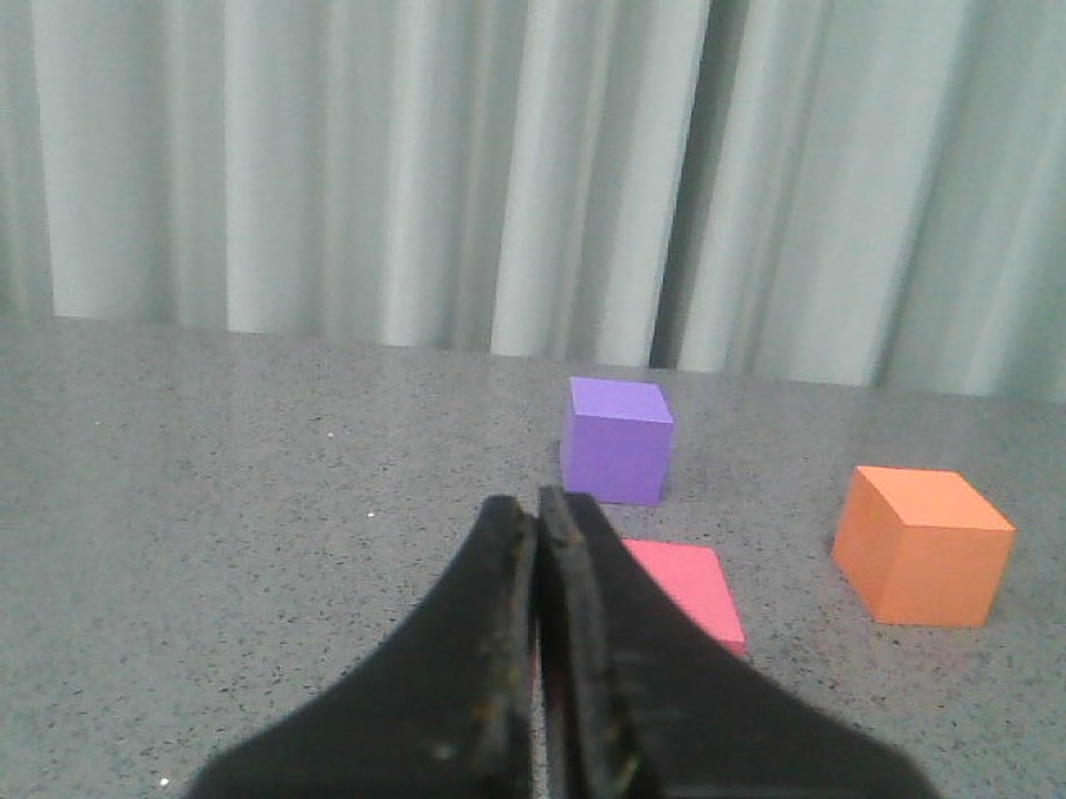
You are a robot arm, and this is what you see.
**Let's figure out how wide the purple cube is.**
approximately 6.7cm

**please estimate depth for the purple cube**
approximately 49.4cm

